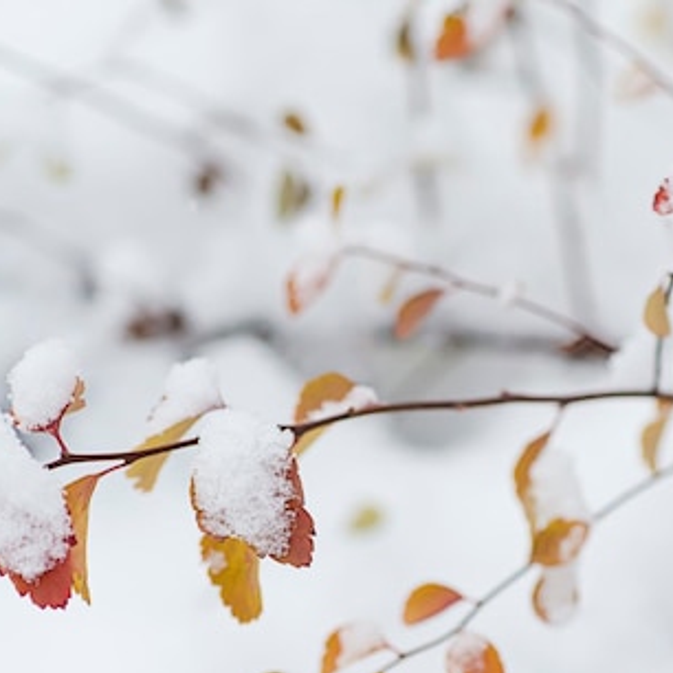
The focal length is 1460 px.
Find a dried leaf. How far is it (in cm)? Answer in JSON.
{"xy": [80, 528], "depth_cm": 24.7}
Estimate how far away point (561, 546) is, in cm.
31.2
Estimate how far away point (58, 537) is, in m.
0.233
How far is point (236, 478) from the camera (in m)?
0.240
